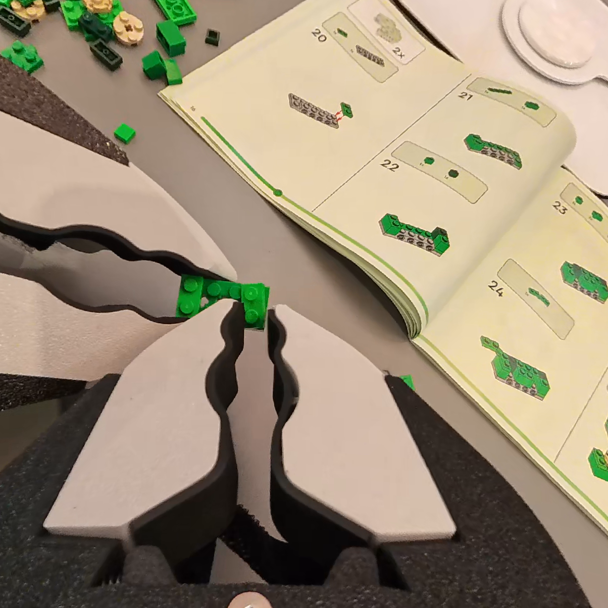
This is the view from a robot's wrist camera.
Taking the surface at (300, 229) as the reference, how far behind it is the surface at (568, 290) in depth (inches)? Tell me briefly.

The gap is 1.7in.

From this vantage point, how far off is the surface at (113, 498) (inches)? Tell me briefly.

Approximately 2.4in.

Give me the range from the camera to the surface at (385, 196). Measure in inches. Tell me briefly.

I'd estimate 9.0in.

Guess how far the surface at (520, 409) is from the lens. Measure in inches. Tell me briefly.

9.0in.

Depth reading at the surface at (517, 198) (inches)? Tell me briefly.

Roughly 9.8in from the viewpoint.

If I drew a straight line from the surface at (568, 290) to the surface at (520, 409), how long would it be (inches)? Tell me briefly.

Close to 3.4in.

Camera distance of the surface at (33, 409) (inches)? Tell me briefly.

6.1in from the camera.

